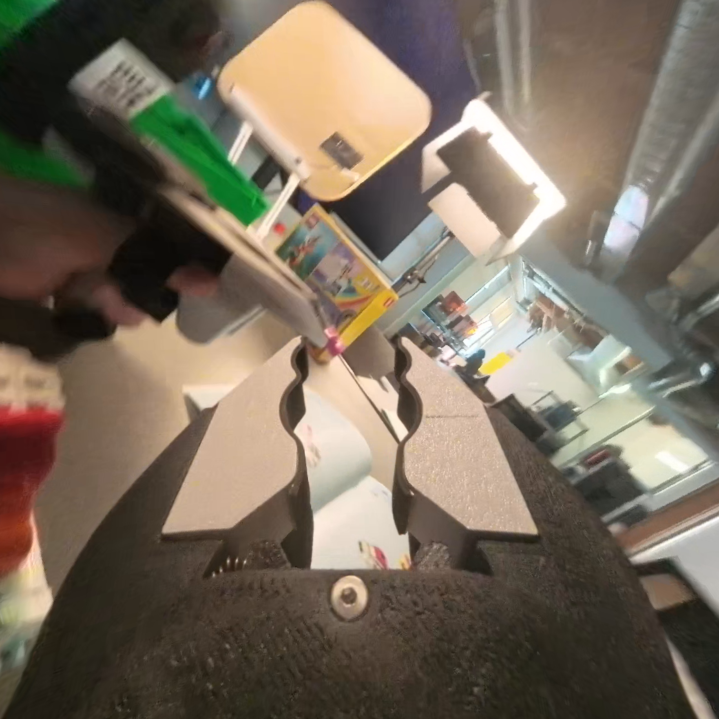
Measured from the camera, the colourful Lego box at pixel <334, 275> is 46 centimeters away.
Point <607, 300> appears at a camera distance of 439 centimeters.
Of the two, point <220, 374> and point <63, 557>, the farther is point <220, 374>.
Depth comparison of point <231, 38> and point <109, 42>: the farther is point <231, 38>.
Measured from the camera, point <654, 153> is 243 centimeters away.
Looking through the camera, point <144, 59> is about 15 centimeters away.
